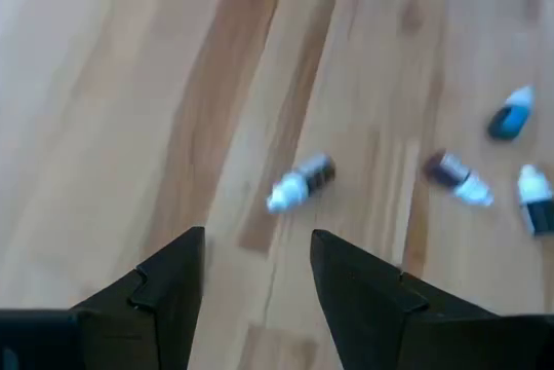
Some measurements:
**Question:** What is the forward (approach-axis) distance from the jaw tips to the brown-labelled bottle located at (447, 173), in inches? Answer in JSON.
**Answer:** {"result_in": 4.7}

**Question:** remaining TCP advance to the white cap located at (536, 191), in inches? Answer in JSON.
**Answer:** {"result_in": 4.7}

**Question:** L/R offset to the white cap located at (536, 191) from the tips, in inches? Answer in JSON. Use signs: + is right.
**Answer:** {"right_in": 7.9}

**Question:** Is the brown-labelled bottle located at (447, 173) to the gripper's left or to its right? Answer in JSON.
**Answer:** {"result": "right"}

